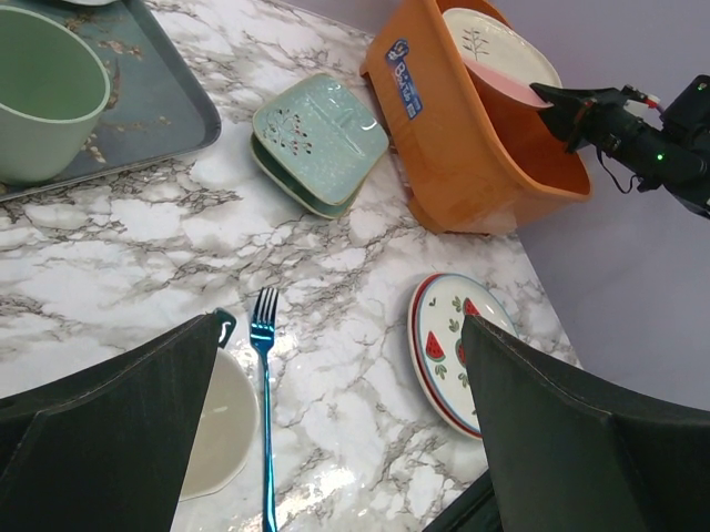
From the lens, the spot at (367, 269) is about 53 centimetres away.
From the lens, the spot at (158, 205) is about 39 centimetres away.
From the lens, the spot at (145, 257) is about 36 centimetres away.
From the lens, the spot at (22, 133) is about 26 centimetres away.
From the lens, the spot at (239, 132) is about 49 centimetres away.
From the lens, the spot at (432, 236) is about 64 centimetres away.
